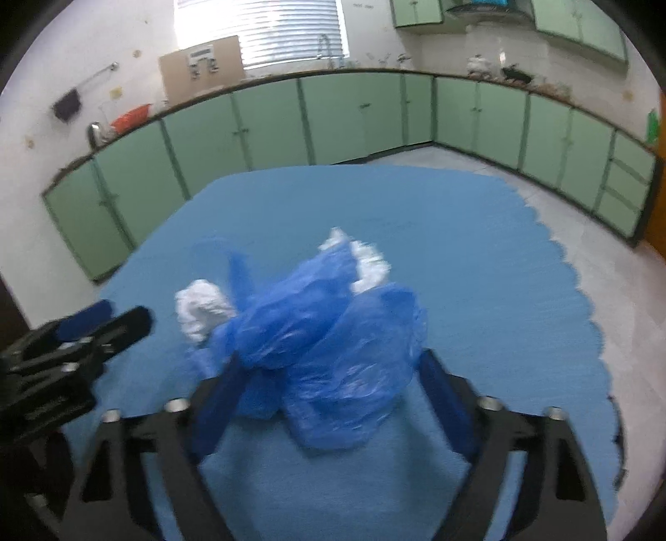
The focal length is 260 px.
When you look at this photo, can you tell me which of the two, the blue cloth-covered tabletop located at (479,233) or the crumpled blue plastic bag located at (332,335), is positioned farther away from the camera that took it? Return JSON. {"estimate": "blue cloth-covered tabletop"}
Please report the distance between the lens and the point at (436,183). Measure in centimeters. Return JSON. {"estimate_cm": 32.9}
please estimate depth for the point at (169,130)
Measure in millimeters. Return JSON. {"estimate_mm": 1011}
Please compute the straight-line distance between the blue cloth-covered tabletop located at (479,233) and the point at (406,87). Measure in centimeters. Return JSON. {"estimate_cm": 215.5}
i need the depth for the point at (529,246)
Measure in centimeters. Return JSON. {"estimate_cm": 20.9}
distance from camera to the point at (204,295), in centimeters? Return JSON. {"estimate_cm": 16.3}
